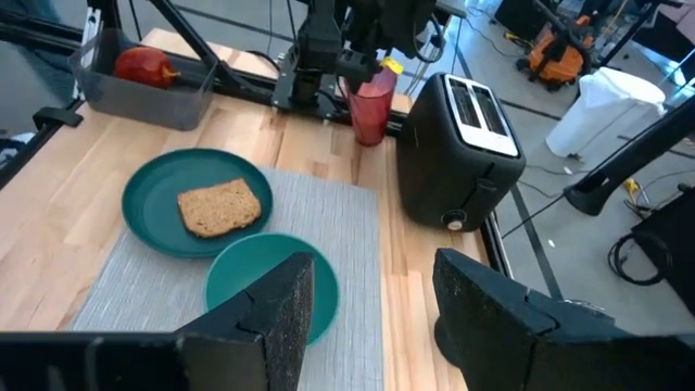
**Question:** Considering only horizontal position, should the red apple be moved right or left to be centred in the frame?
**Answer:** right

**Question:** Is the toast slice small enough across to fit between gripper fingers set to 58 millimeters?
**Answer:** no

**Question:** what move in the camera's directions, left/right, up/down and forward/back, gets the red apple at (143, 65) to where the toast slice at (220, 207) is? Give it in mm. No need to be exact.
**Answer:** right 161 millimeters, down 238 millimeters, back 83 millimeters

